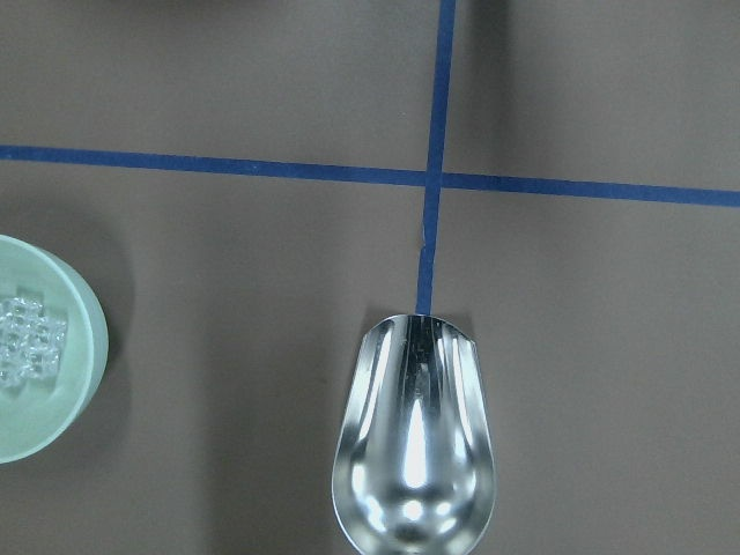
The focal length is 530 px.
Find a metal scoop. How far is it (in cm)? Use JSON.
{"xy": [414, 474], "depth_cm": 33.2}
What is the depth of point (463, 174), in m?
0.352
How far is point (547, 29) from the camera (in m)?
0.347
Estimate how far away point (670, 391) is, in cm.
34.9
